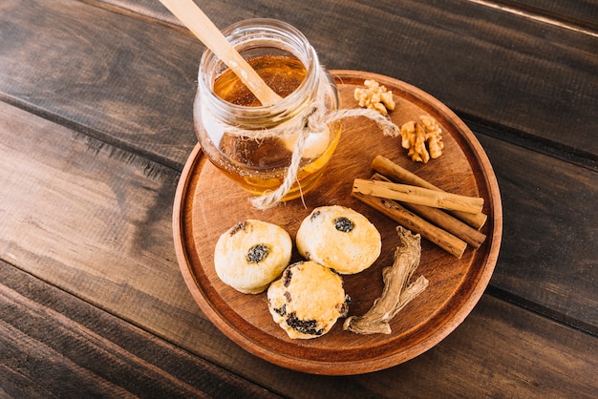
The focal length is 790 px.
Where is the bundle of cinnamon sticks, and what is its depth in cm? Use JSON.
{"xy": [423, 206], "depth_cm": 49.9}
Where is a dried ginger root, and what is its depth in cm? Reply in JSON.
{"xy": [393, 288], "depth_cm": 47.6}
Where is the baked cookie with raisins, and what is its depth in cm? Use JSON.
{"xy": [339, 239], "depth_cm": 46.5}
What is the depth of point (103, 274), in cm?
54.2
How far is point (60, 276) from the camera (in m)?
0.543
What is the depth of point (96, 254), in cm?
54.7
